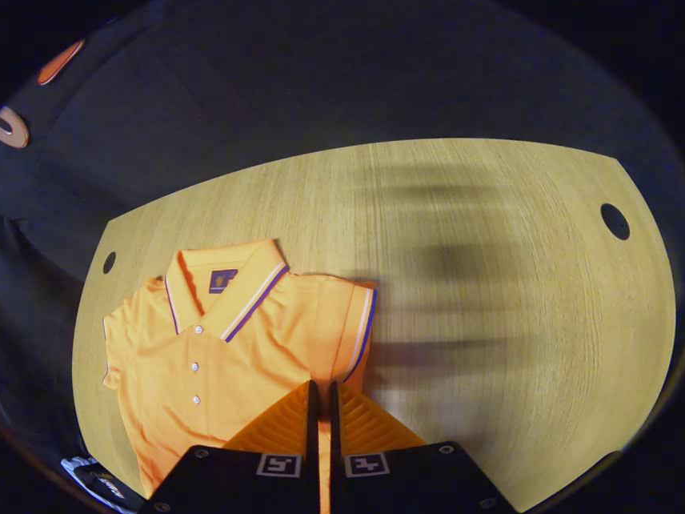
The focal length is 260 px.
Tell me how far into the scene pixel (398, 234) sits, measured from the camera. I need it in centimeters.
22.4 centimeters or so.
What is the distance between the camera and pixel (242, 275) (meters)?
Approximately 0.231 meters.
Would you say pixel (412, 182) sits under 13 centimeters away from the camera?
no
